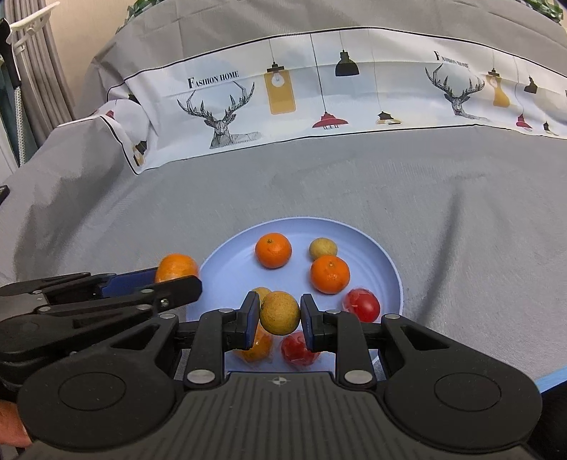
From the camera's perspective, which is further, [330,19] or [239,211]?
[330,19]

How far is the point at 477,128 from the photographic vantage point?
49.2 centimetres

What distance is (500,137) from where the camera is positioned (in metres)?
0.45

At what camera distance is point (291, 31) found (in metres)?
0.50

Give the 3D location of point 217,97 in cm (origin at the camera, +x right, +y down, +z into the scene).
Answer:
(-16.1, -32.7, 59.1)

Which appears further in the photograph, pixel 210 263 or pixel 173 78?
pixel 173 78

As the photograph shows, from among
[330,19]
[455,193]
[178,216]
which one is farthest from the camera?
[330,19]

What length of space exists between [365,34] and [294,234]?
1.734 feet

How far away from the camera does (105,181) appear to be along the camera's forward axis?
17.48 inches

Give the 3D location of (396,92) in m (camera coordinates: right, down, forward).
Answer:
(0.276, -0.338, 0.554)

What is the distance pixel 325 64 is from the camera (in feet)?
1.77

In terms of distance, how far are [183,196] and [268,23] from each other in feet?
1.50

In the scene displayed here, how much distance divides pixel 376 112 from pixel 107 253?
62.7 cm

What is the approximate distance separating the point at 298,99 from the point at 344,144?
0.661ft

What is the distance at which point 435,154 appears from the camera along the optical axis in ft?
1.38

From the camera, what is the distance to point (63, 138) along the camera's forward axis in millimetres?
388

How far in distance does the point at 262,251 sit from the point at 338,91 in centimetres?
48.4

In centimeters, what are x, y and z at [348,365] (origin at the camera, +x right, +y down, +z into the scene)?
(1.7, 3.5, 6.3)

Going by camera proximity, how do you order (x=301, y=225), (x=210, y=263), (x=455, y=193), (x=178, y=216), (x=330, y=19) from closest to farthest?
(x=210, y=263)
(x=301, y=225)
(x=455, y=193)
(x=178, y=216)
(x=330, y=19)

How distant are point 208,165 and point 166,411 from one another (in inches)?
20.08

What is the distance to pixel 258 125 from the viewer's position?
1.974 feet

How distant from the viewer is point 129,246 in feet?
1.17
